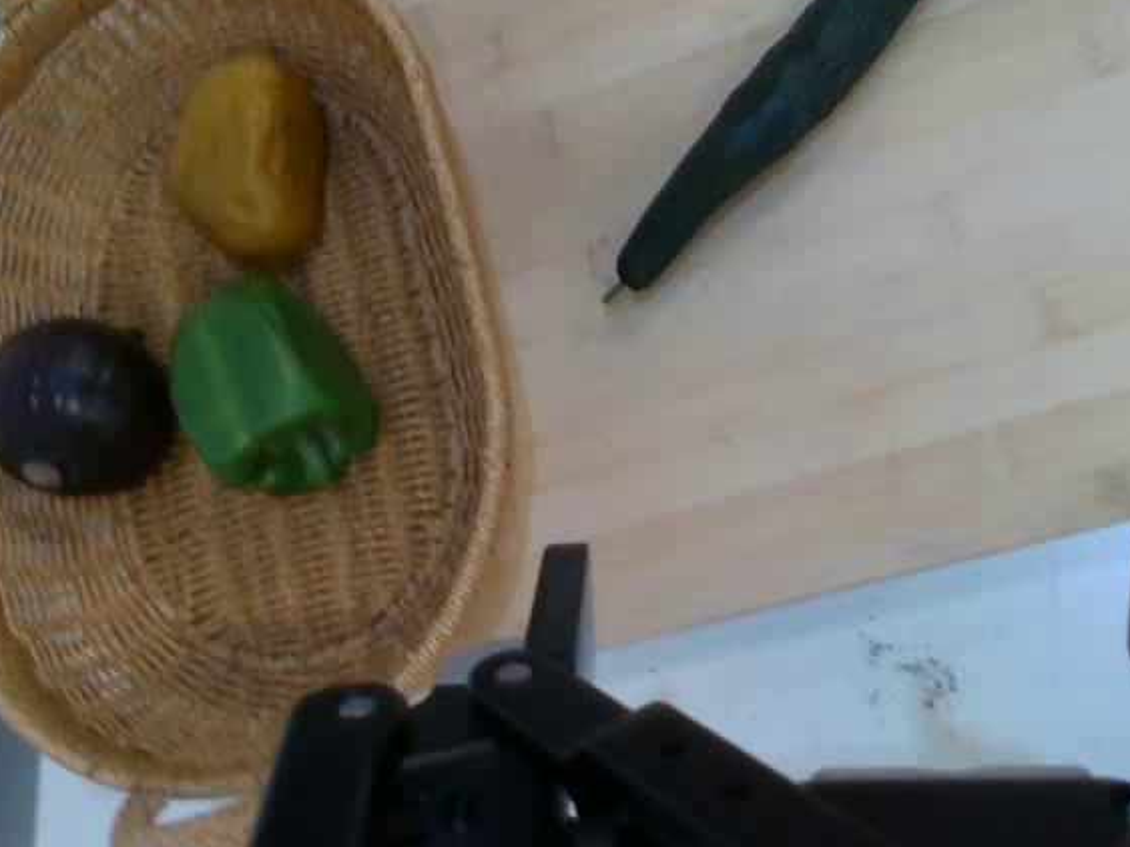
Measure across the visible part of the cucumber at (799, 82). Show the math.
Real span ≈ 3.6 cm
Edges: (764, 55), (834, 109)
Apparent span = √((834 − 764)² + (109 − 55)²) = 88 px
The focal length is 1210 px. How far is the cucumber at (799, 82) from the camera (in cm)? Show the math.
Distance = focal length × real span ÷ apparent span = 1210 × 3.6 ÷ 88 = 49.5 cm
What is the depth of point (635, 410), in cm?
51.9
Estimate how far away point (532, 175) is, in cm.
55.4
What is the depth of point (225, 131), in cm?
53.5
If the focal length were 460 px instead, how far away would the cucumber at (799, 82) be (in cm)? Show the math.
Distance = focal length × real span ÷ apparent span = 460 × 3.6 ÷ 88 = 18.8 cm
